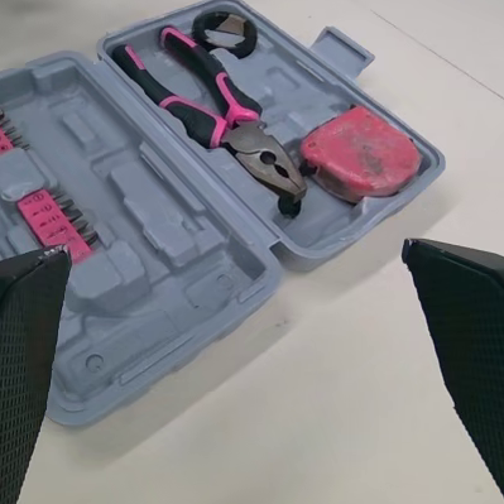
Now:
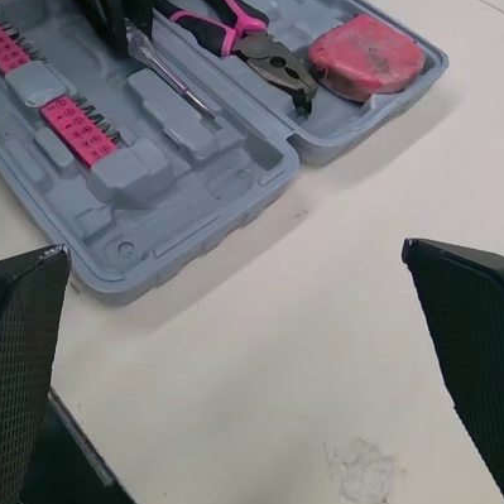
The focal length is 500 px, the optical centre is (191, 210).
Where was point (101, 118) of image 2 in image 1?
[79, 214]
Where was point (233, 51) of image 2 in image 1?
[222, 143]
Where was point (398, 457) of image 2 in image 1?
out of view
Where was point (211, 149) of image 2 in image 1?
[191, 255]
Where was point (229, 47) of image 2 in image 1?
[218, 138]
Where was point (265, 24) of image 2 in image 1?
[258, 114]
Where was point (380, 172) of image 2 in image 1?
[369, 282]
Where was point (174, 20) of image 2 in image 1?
[164, 106]
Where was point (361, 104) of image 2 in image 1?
[353, 205]
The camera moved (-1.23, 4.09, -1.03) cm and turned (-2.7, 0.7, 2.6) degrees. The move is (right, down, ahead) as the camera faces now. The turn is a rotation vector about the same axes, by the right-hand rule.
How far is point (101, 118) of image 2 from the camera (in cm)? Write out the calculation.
Match in image 1: (79, 214)
Lens distortion: small
Without the rotation = (79, 214) rotated by (2.7, -0.7, -2.6) degrees = (72, 196)
Disparity in y = 196 - 118 = 78 px
Pixels from centre = 196 - 210 = -14 px
Depth = (focal length · move down - pixels from centre · move ahead) / disparity = (500 · 4.09 - (-14) · (-1.03)) / 78 = (2045 - 14.42) / 78 = 2030.58 / 78 = 26.0 cm
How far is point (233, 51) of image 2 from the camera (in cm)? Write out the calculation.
Match in image 1: (222, 143)
Lens distortion: small
Without the rotation = (222, 143) rotated by (2.7, -0.7, -2.6) degrees = (212, 118)
Disparity in y = 118 - 51 = 67 px
Pixels from centre = 118 - 210 = -92 px
Depth = (focal length · move down - pixels from centre · move ahead) / disparity = (500 · 4.09 - (-92) · (-1.03)) / 67 = (2045 - 94.76) / 67 = 1950.24 / 67 = 29.1 cm
